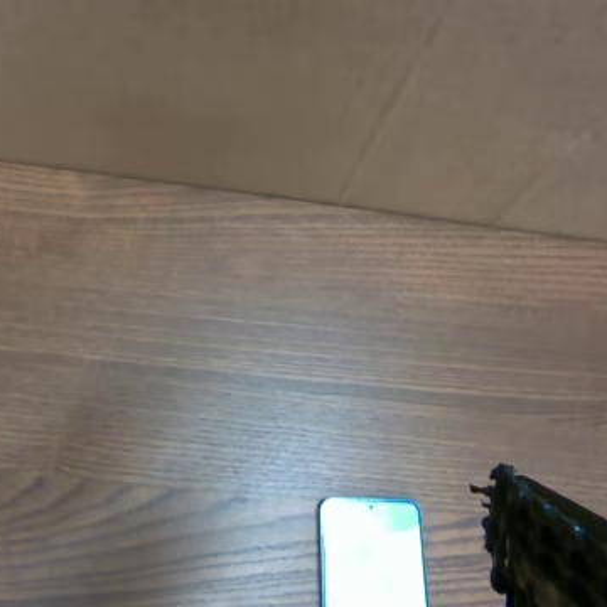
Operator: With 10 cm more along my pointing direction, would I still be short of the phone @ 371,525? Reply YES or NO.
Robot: YES.
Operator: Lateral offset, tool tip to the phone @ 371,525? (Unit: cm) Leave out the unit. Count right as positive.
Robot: 10.1
